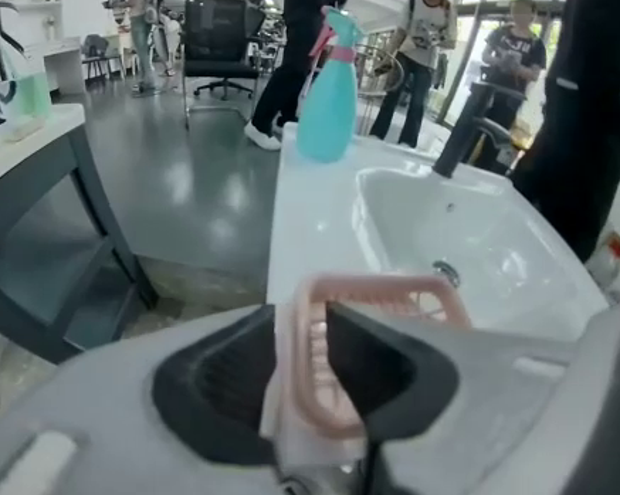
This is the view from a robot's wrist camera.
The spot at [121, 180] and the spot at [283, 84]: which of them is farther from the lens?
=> The spot at [283, 84]
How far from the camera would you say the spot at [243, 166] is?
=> 1065 mm
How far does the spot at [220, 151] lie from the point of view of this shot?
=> 1115 mm
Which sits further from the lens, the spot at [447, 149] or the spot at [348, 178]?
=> The spot at [447, 149]
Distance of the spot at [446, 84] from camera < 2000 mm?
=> Nope
